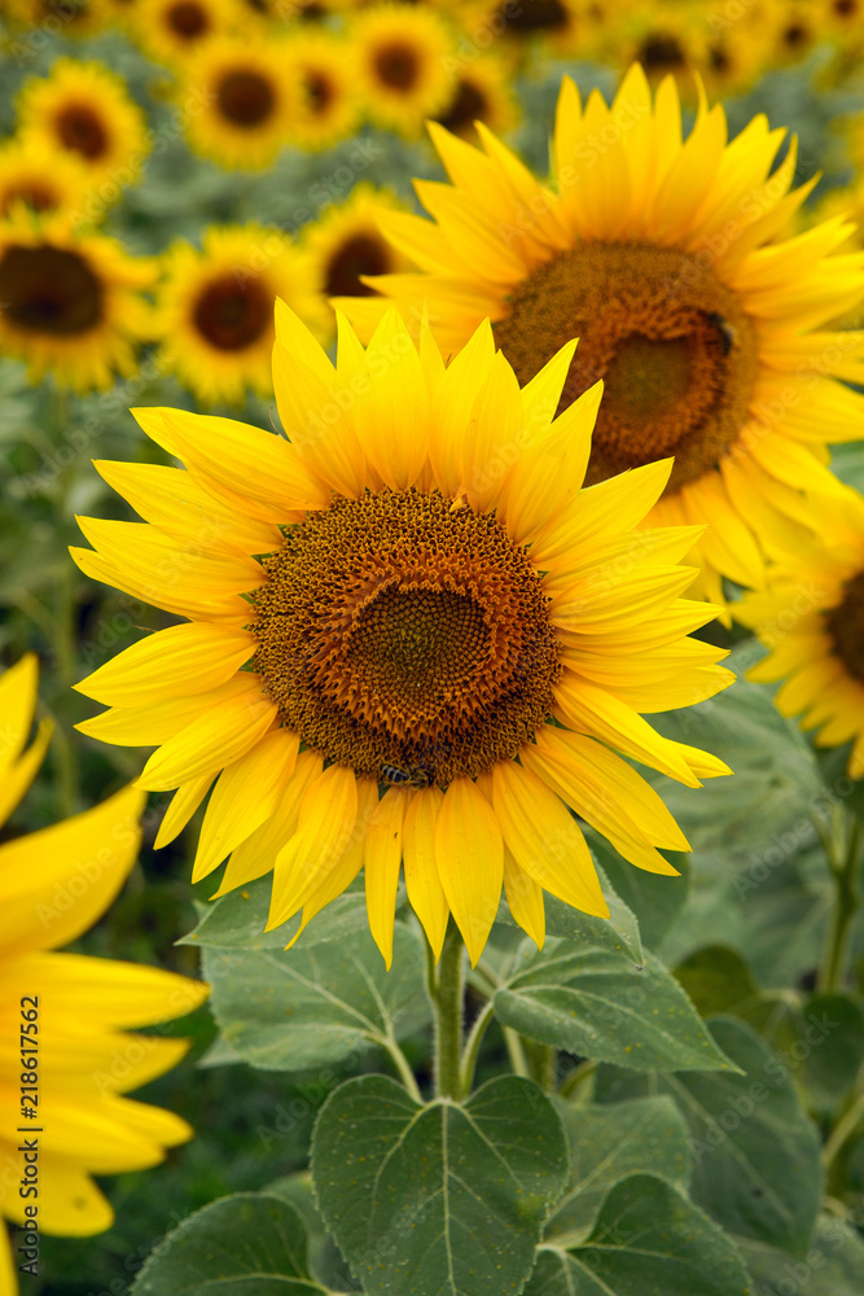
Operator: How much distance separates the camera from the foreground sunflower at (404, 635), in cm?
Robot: 52.1 cm.
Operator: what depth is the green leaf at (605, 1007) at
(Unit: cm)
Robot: 54.4 cm.
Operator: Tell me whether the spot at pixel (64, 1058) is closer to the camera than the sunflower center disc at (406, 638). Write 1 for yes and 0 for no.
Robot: 1
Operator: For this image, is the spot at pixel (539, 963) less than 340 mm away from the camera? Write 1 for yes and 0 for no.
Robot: 0
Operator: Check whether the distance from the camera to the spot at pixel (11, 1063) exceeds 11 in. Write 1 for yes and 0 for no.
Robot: 1
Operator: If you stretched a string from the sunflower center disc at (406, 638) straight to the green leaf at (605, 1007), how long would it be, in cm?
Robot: 12.7 cm.
